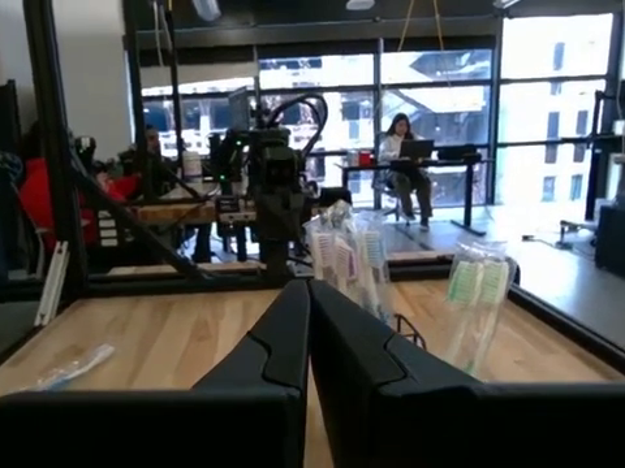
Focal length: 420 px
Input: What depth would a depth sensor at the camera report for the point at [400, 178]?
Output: 4.42 metres
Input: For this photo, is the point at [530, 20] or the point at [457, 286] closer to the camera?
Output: The point at [457, 286]
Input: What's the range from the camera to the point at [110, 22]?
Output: 3.30 metres
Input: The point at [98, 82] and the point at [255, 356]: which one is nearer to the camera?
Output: The point at [255, 356]
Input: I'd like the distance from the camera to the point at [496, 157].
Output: 4.97 metres
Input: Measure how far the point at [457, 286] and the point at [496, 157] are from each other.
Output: 5.18 metres
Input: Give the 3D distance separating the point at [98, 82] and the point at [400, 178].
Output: 2.95 metres
